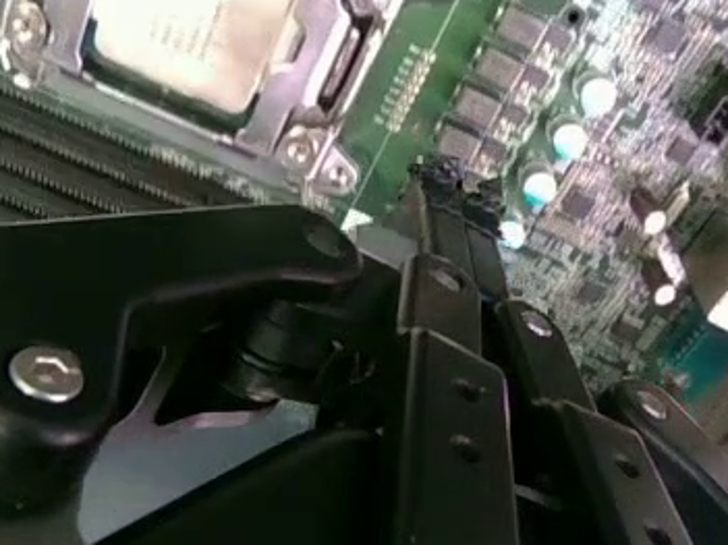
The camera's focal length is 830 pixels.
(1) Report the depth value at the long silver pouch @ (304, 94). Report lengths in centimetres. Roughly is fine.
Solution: No long silver pouch in view, so I can't say.
